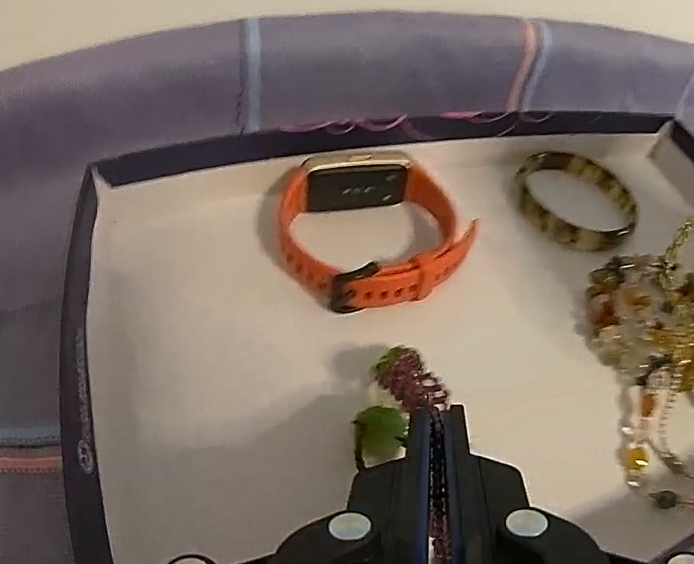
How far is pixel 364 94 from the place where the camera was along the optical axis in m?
0.269

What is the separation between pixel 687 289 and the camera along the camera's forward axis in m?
0.183

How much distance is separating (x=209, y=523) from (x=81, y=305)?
7.6 cm

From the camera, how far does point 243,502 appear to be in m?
0.135

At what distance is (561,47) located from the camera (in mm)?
284

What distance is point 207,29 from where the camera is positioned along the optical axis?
23.5 cm

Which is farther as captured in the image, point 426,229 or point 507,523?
point 426,229

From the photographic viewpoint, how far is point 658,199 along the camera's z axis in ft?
0.783

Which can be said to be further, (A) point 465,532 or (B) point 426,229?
(B) point 426,229

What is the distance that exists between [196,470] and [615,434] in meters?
0.135

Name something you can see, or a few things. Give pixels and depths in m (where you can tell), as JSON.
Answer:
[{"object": "purple beaded bracelet", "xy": [413, 381]}, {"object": "orange watch", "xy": [367, 238], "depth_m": 0.202}, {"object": "tortoiseshell bangle", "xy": [574, 200]}, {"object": "white-lined box", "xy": [190, 389], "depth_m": 0.156}, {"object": "green charm", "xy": [379, 427], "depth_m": 0.142}]

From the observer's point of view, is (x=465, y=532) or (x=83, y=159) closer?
(x=465, y=532)

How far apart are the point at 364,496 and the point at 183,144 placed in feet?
0.495

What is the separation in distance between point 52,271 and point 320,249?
0.108 meters

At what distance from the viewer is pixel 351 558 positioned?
0.071m

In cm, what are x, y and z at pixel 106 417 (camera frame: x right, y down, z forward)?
(-7.7, 4.2, 14.8)

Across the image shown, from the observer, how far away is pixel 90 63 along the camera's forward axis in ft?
0.721

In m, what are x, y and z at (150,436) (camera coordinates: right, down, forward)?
(-0.061, 0.046, 0.145)
